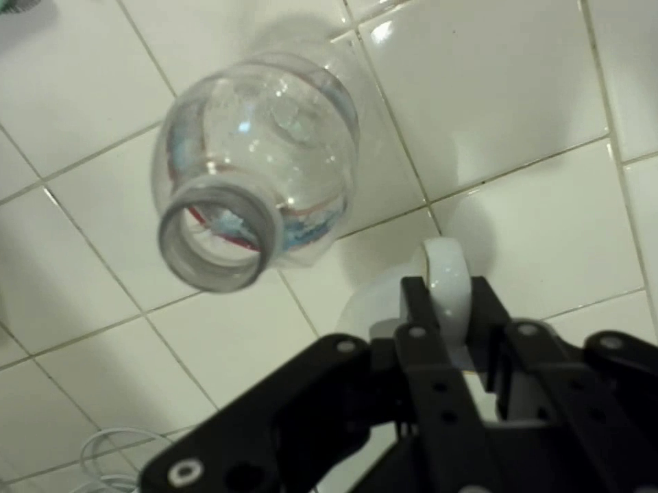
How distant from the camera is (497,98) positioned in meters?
0.275

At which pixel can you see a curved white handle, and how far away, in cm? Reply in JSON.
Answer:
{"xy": [447, 265], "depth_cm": 15.8}

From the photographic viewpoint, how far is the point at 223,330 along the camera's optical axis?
0.377 m

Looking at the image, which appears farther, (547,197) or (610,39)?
(547,197)

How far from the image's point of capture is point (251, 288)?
0.357 meters

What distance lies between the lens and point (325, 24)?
0.889ft

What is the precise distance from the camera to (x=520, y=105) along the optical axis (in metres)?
0.275

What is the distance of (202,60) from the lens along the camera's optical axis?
289 millimetres

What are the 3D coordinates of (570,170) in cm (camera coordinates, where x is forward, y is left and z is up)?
(28.7, -14.1, 4.5)

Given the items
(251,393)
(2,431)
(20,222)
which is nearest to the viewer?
(251,393)

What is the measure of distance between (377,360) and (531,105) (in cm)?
21.0

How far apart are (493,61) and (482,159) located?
0.179 feet

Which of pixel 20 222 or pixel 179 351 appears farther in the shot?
pixel 179 351

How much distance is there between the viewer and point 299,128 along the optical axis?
0.481 ft

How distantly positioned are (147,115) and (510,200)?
22.5cm

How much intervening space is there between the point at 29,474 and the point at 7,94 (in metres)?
0.362

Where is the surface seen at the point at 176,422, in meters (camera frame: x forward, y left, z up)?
(0.430, 0.128, -0.148)

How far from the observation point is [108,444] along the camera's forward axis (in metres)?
0.454
